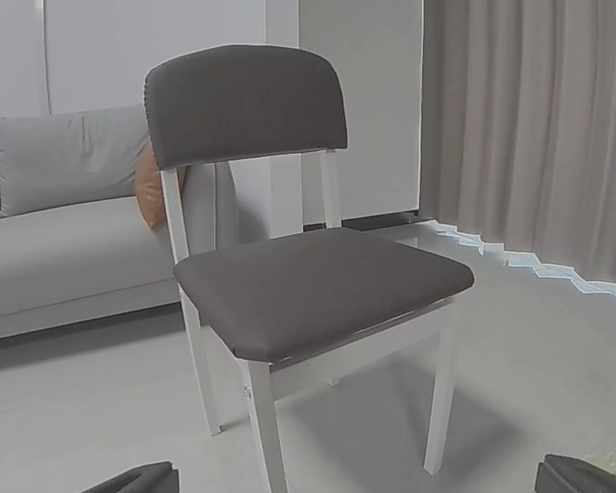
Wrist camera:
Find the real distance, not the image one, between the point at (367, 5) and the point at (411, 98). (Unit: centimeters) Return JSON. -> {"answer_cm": 60.8}
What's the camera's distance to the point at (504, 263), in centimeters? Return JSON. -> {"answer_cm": 179.6}
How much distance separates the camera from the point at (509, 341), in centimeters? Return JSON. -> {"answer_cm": 113.4}
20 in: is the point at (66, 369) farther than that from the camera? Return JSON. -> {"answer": true}
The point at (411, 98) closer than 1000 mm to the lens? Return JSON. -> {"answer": false}
